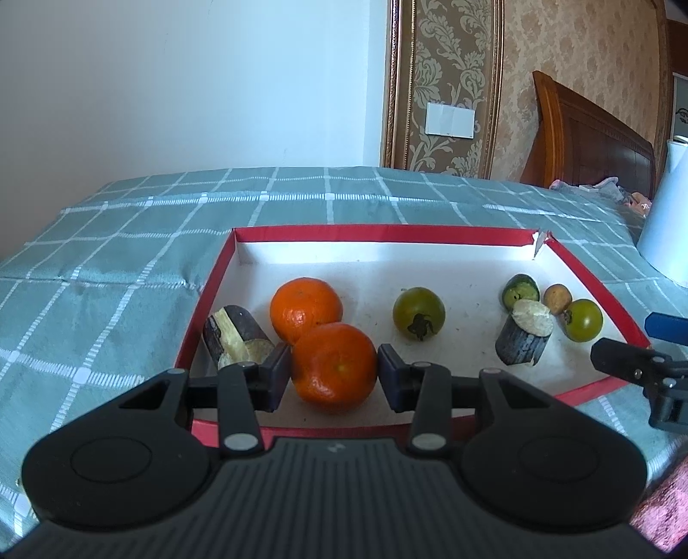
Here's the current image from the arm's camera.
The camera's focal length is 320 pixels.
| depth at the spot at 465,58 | 69.5 cm. |
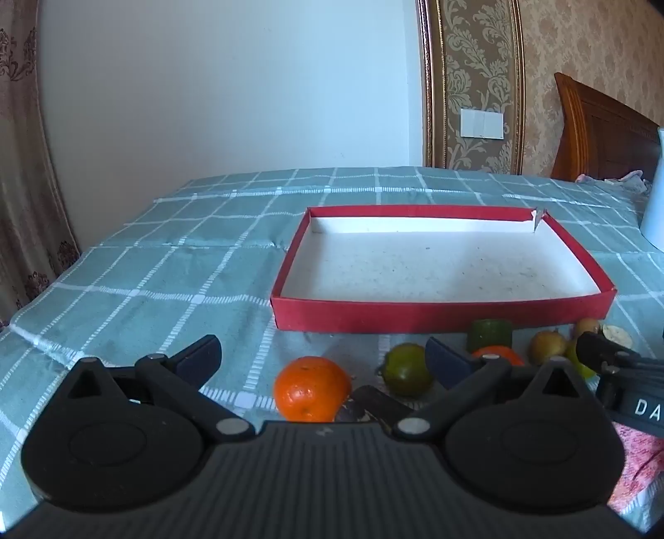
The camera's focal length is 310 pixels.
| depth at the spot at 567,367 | 7.2 cm. |
